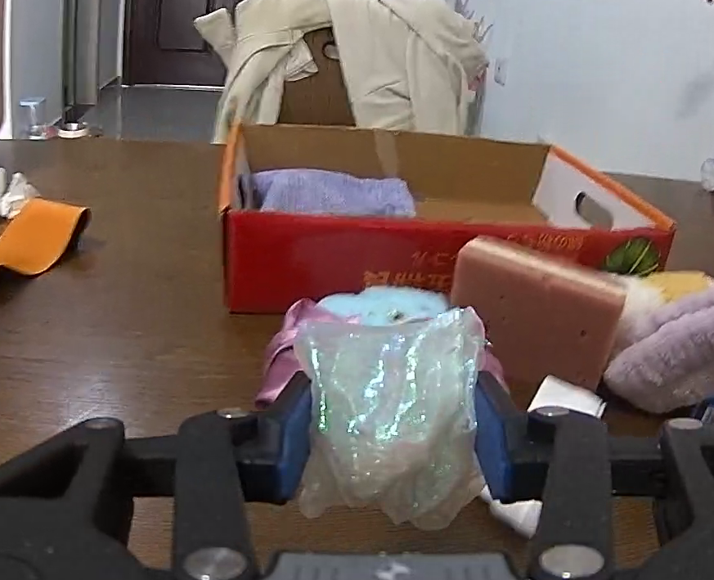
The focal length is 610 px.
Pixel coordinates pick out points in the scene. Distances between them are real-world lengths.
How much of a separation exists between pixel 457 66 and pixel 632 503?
1.067 meters

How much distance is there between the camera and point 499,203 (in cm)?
61.6

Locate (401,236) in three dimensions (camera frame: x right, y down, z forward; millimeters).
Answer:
(28, -34, 381)

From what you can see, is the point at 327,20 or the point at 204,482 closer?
the point at 204,482

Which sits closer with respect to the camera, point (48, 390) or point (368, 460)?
point (368, 460)

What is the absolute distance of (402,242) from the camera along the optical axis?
0.384 m

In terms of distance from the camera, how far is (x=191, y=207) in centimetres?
53.0

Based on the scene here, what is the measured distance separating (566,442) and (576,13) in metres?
1.611

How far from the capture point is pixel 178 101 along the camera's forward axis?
13.271ft

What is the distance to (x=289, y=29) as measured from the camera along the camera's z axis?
1127 millimetres

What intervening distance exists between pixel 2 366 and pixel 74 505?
0.282 m

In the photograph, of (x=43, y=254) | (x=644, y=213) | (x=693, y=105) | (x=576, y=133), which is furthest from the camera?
(x=576, y=133)

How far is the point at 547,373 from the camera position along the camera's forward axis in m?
0.337

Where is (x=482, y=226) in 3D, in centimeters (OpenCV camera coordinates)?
(8.0, -4.1, 38.6)

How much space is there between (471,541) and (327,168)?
0.405 metres

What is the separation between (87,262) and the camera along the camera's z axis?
0.422 metres

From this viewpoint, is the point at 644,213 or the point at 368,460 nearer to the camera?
the point at 368,460

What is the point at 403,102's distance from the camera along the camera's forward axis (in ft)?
3.882

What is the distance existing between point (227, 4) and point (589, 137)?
146.90 inches

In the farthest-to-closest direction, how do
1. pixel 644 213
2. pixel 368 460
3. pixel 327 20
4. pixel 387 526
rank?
pixel 327 20 > pixel 644 213 > pixel 387 526 > pixel 368 460

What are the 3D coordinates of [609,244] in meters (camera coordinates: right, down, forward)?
(0.179, -0.031, 0.408)

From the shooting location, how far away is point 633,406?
32.4 centimetres

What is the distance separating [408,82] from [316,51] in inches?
7.72
